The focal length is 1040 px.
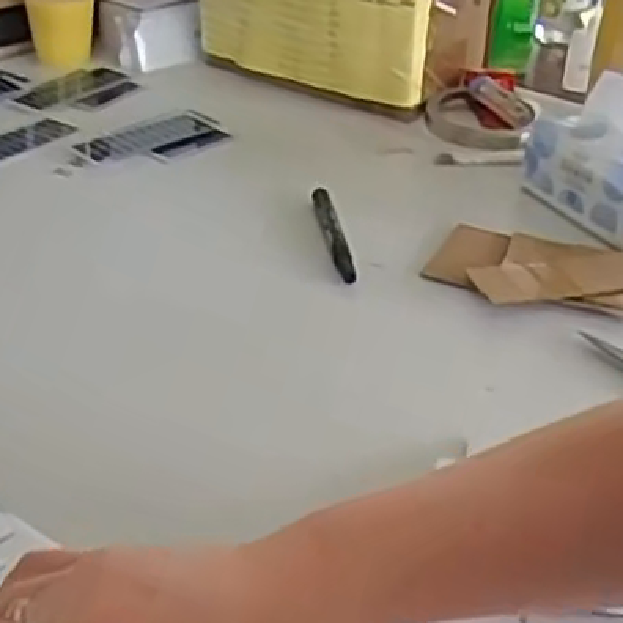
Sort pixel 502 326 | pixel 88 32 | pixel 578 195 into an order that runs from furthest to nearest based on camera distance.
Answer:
pixel 88 32 > pixel 578 195 > pixel 502 326

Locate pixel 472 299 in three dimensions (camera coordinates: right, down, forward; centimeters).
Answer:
(11.1, -0.8, 70.7)

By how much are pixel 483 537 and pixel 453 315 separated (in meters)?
0.337

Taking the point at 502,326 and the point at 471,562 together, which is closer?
the point at 471,562

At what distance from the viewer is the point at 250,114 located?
0.972m

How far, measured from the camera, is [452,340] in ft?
2.191

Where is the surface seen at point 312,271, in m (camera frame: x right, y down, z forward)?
(0.001, -0.029, 0.739)

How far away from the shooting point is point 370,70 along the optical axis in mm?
972

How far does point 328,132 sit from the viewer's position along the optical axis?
0.949 meters

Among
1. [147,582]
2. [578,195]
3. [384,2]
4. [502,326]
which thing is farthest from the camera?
[384,2]

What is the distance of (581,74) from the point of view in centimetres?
107.3

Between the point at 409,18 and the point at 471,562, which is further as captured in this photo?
the point at 409,18

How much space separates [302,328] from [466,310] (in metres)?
0.111

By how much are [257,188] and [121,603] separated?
22.05 inches

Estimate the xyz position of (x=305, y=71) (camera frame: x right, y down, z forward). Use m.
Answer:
(-0.005, -0.233, 1.008)

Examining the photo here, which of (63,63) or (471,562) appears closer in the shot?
(471,562)

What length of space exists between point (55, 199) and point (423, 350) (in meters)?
0.324

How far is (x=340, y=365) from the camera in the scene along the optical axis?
2.168 ft

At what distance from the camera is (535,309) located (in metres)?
0.701

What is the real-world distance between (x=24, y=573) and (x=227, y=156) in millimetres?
566

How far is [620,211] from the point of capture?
77.0 centimetres

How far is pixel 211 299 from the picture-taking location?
71.9cm

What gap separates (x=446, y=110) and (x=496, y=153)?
0.096 m
